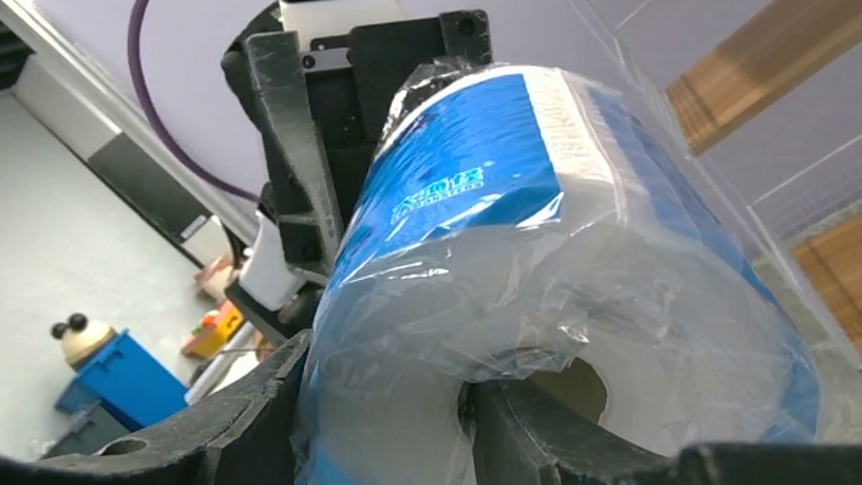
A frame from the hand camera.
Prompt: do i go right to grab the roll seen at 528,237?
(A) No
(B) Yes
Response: (B) Yes

